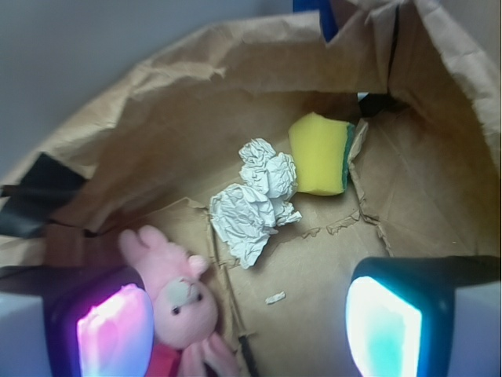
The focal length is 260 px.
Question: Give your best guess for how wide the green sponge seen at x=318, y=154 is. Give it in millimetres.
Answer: 36 millimetres.

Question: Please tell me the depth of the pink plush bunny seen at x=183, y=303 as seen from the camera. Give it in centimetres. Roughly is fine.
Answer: 14 centimetres.

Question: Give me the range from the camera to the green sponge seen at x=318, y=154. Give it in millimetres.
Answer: 168 millimetres.

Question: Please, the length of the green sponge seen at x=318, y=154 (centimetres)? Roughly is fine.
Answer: 5 centimetres.

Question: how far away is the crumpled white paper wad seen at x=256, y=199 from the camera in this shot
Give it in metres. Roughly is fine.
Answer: 0.14 metres.

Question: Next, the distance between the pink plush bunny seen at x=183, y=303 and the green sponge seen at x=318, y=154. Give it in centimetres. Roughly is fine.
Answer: 12 centimetres.

